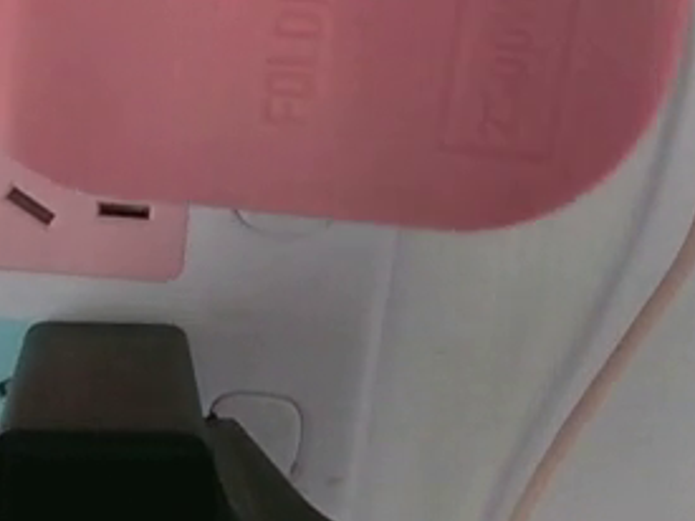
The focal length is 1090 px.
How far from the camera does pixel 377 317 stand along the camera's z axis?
0.668ft

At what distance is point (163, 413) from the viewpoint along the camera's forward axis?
0.129 meters

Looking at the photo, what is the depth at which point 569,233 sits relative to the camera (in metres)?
0.210

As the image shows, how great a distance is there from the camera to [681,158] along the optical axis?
0.210 meters

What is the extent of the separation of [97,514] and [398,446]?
0.333ft

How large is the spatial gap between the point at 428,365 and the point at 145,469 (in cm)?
9.8

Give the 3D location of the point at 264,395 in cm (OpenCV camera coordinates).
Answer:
(-1.6, 2.4, 20.1)

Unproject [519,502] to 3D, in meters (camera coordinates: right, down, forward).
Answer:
(0.032, 0.046, 0.222)

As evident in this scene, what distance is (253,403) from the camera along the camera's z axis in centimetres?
20.1

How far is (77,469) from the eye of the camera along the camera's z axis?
0.118m

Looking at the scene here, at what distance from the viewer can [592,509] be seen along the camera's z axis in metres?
0.225

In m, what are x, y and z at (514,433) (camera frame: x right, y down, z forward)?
(0.030, 0.033, 0.218)

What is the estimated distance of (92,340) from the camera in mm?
159

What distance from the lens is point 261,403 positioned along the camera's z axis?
7.93 inches

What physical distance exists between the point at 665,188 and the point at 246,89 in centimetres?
14.2
